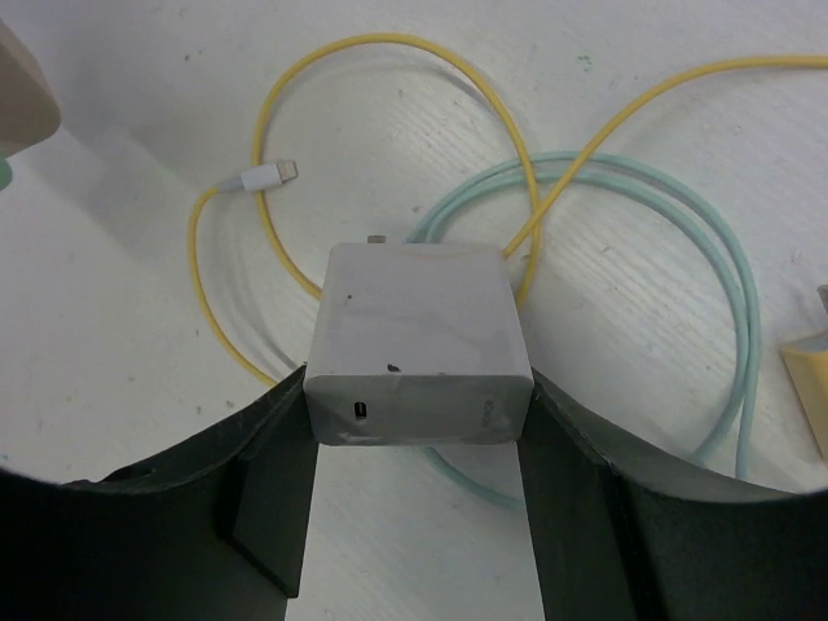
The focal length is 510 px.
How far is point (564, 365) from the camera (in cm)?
18.0
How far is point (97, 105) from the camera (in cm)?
22.0
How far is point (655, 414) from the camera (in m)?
0.17
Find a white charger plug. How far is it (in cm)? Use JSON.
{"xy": [418, 361], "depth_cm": 12.4}
